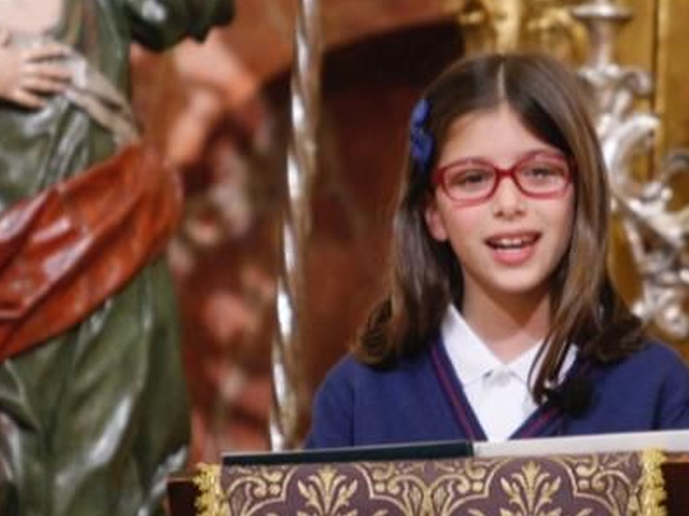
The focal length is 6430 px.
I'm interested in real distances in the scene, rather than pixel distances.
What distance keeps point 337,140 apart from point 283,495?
6.72m

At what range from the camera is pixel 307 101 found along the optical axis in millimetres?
9828

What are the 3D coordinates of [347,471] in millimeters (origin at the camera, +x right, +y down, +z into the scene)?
(3, 173, 5200)

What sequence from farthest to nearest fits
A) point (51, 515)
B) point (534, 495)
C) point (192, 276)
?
point (192, 276), point (51, 515), point (534, 495)

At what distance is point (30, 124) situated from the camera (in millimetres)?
9563

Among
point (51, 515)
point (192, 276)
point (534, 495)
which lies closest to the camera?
point (534, 495)

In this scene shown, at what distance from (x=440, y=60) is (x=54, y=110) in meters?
2.53

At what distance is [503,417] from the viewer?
18.6 feet

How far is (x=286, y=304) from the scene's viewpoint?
31.8ft

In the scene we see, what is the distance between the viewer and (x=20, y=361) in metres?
9.55

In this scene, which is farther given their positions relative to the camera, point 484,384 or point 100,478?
point 100,478

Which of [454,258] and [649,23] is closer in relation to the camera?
[454,258]

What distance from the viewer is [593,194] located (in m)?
5.62

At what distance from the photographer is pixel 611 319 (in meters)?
5.63

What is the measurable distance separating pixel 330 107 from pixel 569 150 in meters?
6.34

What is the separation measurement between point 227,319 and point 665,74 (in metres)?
1.78

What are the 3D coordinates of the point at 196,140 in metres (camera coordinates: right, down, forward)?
(-0.27, -0.21, 11.69)

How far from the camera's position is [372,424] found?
18.8ft

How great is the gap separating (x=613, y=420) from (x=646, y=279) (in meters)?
3.96

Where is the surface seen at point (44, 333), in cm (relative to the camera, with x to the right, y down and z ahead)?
(-45, 11, 956)

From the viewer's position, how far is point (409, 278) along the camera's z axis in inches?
227

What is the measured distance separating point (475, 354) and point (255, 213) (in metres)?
6.09

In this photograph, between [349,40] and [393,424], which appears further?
[349,40]
